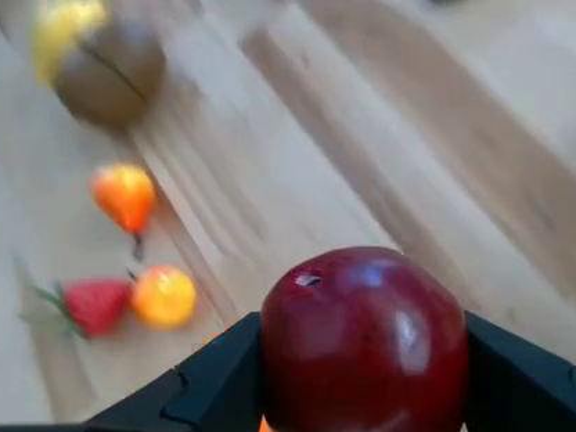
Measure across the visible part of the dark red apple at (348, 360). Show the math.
True size ~ 4.0 cm
Edge pixels: (262, 360), (467, 360)
Size in the image = 467 - 262 = 205 px
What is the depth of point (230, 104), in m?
0.270
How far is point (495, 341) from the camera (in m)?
0.085
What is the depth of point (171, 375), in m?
0.071
